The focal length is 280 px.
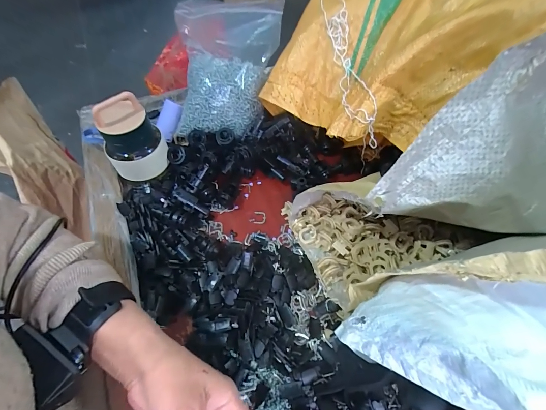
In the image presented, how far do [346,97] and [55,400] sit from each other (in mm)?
404

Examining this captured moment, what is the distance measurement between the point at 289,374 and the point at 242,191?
0.244 metres

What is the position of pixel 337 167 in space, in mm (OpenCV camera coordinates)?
(100, -59, 438)

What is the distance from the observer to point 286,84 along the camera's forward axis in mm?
390

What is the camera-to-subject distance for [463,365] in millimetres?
196

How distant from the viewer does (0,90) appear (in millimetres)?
706

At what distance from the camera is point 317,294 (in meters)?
0.344

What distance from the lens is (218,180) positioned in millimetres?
424

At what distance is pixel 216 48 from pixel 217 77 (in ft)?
0.181

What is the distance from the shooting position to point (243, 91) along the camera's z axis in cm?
41.4

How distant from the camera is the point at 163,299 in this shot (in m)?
0.337

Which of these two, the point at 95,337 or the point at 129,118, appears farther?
the point at 129,118

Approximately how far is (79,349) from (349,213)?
31.7 centimetres

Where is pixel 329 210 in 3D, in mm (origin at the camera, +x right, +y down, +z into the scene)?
(78, 7, 391)

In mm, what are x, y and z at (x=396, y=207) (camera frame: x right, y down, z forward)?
(119, 2, 272)

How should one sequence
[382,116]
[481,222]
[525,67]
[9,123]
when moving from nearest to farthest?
[525,67] < [481,222] < [382,116] < [9,123]

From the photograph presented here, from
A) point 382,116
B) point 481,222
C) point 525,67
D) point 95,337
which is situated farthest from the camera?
point 382,116

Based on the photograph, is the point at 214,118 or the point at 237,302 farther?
the point at 214,118

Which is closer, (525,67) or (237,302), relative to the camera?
(525,67)

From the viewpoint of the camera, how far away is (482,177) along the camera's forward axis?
0.238m

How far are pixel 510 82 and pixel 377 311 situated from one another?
211 millimetres

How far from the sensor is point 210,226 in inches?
15.49

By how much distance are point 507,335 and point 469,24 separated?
29.1cm
